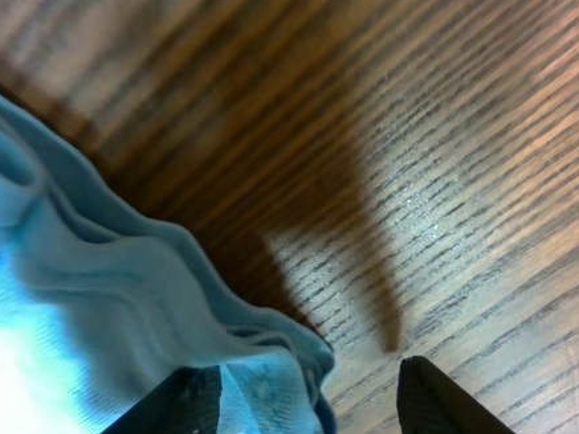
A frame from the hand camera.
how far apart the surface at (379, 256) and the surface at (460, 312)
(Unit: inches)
roughly 1.0 in
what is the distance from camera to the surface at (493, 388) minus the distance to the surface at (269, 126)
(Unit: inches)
Around 1.3 in, I think.
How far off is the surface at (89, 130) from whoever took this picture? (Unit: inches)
Around 2.9 in.
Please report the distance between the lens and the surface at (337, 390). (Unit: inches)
It's roughly 4.2 in from the lens.
